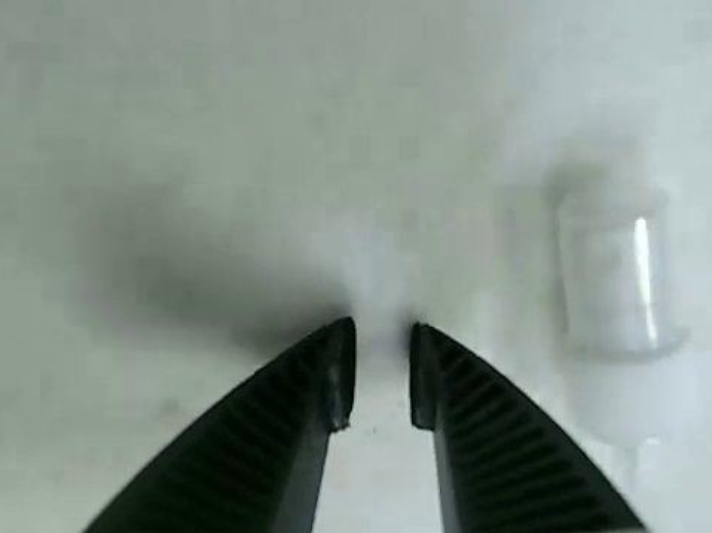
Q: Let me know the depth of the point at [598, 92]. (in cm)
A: 13.8 centimeters
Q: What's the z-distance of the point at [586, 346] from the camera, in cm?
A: 15.2 centimeters
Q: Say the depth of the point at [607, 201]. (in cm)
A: 14.4 centimeters
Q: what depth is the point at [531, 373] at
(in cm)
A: 15.8 centimeters
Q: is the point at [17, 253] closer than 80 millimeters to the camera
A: No
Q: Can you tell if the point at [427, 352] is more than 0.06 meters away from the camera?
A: Yes
